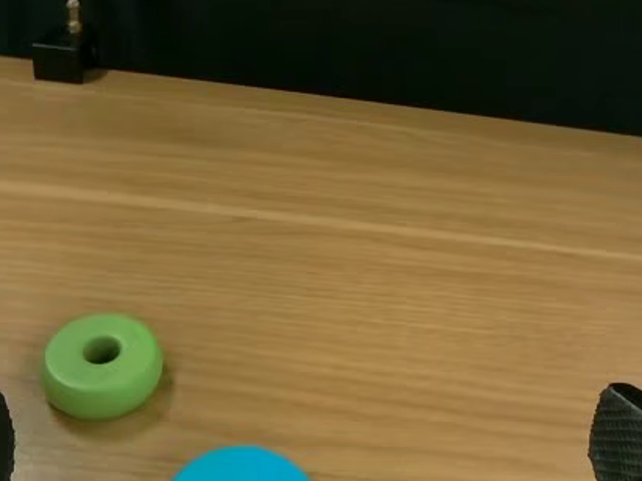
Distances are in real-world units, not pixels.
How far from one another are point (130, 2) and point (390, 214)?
16.54 inches

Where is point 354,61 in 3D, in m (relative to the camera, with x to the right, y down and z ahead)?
(0.038, -0.206, 0.684)

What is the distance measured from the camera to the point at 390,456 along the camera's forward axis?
0.275 meters

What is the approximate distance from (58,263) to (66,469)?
0.448 ft

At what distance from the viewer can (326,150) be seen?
510 millimetres

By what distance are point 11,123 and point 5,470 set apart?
0.447 metres

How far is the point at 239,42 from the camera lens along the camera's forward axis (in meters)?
0.675

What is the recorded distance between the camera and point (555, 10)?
64.9 cm

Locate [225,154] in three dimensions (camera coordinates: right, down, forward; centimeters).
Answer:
(-7.6, -6.9, 47.8)

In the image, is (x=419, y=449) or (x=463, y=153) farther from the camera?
(x=463, y=153)

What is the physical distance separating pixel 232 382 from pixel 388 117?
0.364 m

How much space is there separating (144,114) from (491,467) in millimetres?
395

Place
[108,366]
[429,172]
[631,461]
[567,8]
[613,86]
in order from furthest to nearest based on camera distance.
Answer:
[613,86]
[567,8]
[429,172]
[108,366]
[631,461]

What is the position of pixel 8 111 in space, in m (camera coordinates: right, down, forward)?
(-0.262, -0.109, 0.490)

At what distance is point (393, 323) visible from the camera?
0.348 m

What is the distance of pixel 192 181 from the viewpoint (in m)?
0.439

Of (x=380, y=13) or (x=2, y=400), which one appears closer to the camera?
(x=2, y=400)

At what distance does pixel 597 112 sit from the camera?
0.712m

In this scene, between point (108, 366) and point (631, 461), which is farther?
point (108, 366)

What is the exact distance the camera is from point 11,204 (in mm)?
384

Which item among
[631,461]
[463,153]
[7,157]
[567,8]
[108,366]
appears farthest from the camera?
[567,8]

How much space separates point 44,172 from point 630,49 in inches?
24.37

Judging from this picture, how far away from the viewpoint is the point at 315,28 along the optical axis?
66.5cm
